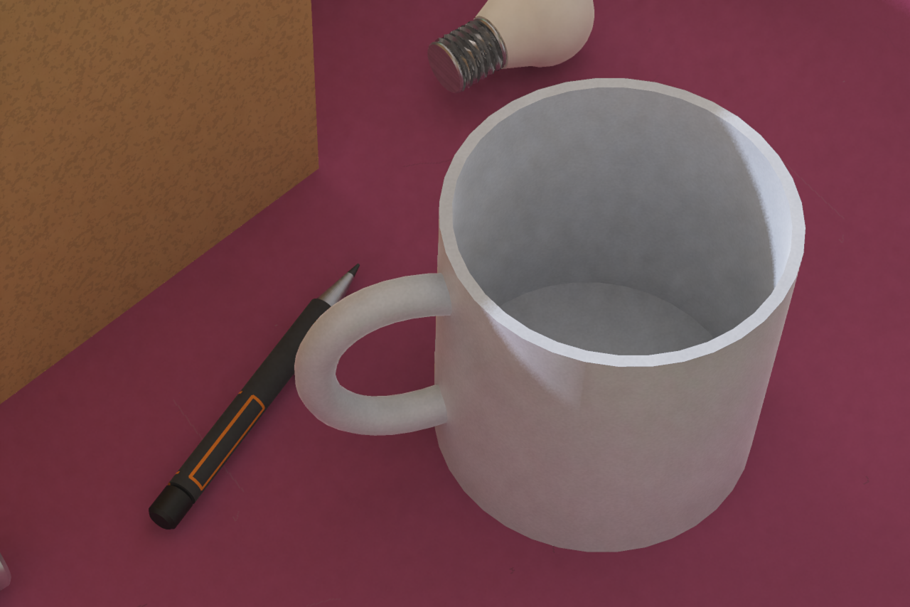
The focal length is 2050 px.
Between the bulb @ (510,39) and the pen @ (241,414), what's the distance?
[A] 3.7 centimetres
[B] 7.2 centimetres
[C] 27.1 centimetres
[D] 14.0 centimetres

[D] 14.0 centimetres

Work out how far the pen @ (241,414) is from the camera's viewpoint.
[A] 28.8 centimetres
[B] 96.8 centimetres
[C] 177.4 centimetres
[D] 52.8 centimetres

[D] 52.8 centimetres

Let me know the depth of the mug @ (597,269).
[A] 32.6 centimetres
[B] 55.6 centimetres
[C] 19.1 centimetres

[B] 55.6 centimetres

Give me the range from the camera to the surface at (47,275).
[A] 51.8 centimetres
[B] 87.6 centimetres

[A] 51.8 centimetres

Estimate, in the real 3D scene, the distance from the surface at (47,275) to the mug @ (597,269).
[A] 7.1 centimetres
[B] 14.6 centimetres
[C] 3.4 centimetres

[B] 14.6 centimetres

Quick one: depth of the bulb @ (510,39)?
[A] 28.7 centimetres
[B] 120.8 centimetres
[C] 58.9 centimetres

[C] 58.9 centimetres

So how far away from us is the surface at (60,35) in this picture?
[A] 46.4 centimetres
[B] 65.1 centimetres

[A] 46.4 centimetres

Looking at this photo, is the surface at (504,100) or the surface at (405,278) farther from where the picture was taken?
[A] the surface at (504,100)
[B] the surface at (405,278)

[A] the surface at (504,100)

